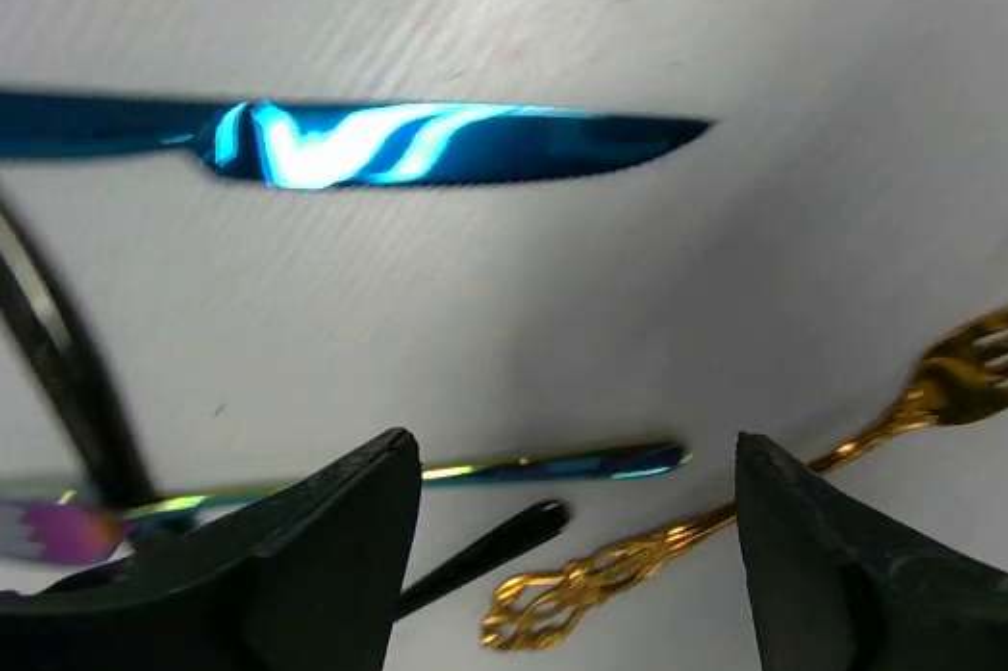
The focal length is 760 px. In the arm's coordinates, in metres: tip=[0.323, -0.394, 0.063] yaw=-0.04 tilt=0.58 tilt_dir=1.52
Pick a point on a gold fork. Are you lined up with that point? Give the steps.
Gold fork: at (993, 366)
Going straight down, the gripper lands at: (580, 373)
Gap right in the image ≈ 0.106 m
Gap up in the image ≈ 0.002 m
Image right, in the arm's axes = (cos(yaw), sin(yaw)) = (cos(-0.04), sin(-0.04)) = (0.999, -0.040)
Image up, in the arm's axes = (-sin(yaw), cos(yaw)) = (0.040, 0.999)
Move = gap right × image right + gap up × image up = 0.106 × (0.999, -0.040) + 0.002 × (0.040, 0.999) = (0.106, -0.002) m
New position = tip + move = (0.323, -0.394) + (0.106, -0.002) = (0.429, -0.396) m
Distance to move = √(0.106² + (-0.002)²) = 0.106 m
Lined up (within 0.02 m)? 0.106 ≥ 0.02, so no
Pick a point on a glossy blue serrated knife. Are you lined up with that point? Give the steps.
Glossy blue serrated knife: at (301, 147)
Going straight down, the gripper lands at: (580, 373)
Gap right in the image ≈ -0.065 m
Gap up in the image ≈ 0.056 m
Image right, in the arm's axes = (cos(yaw), sin(yaw)) = (cos(-0.04), sin(-0.04)) = (0.999, -0.040)
Image up, in the arm's axes = (-sin(yaw), cos(yaw)) = (0.040, 0.999)
Move = gap right × image right + gap up × image up = -0.065 × (0.999, -0.040) + 0.056 × (0.040, 0.999) = (-0.063, 0.059) m
New position = tip + move = (0.323, -0.394) + (-0.063, 0.059) = (0.260, -0.335) m
Distance to move = √((-0.063)² + 0.059²) = 0.086 m
Lined up (within 0.02 m)? 0.086 ≥ 0.02, so no
